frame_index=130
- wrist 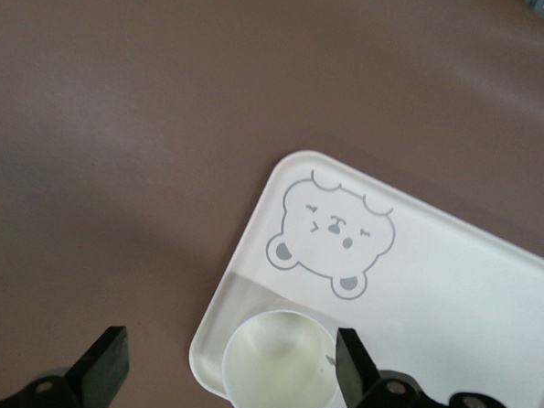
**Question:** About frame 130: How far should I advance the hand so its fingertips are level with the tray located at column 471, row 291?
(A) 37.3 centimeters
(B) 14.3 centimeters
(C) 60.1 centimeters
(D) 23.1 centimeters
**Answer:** B

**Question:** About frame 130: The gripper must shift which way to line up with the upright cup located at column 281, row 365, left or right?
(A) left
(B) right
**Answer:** B

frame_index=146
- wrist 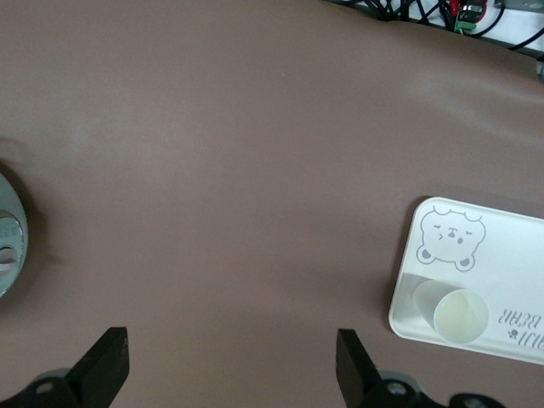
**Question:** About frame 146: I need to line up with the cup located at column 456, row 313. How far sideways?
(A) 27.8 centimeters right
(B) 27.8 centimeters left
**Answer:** A

